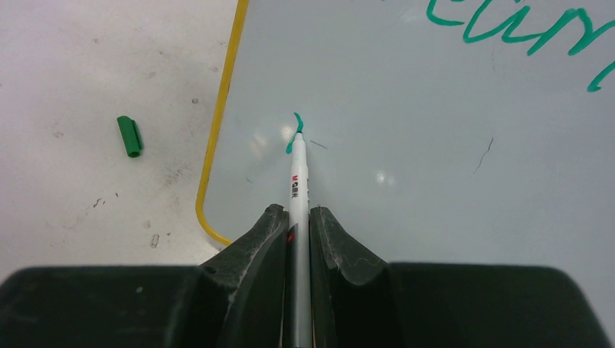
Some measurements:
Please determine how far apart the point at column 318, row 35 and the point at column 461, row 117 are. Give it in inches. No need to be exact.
3
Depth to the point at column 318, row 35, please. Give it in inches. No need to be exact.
7
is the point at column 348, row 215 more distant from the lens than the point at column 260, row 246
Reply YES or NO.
YES
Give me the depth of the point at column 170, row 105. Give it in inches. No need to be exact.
12
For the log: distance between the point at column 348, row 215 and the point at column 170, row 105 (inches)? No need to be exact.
8
